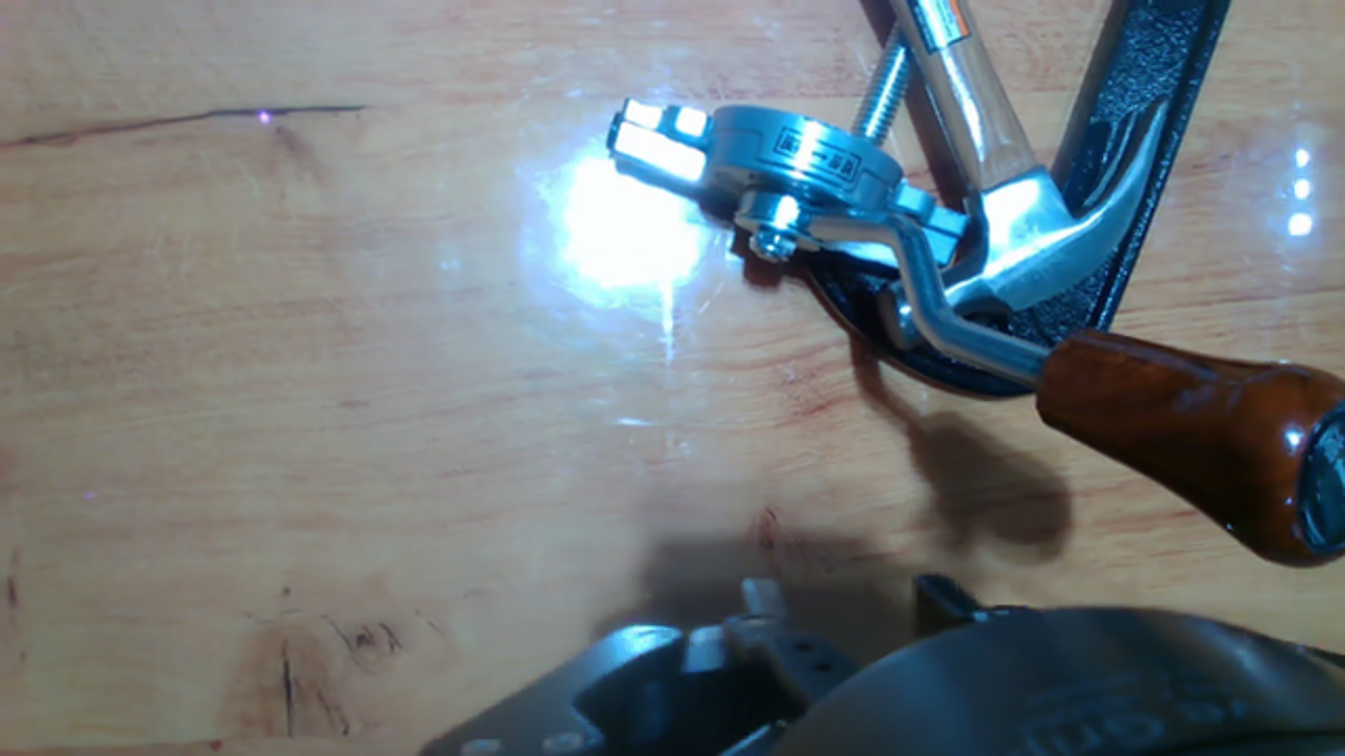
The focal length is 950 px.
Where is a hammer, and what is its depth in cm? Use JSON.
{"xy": [1043, 248], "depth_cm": 38.1}
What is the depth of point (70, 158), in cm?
41.0
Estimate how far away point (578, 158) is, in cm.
41.8
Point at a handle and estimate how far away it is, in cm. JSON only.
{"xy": [988, 137], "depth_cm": 38.2}
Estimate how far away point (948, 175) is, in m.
0.423
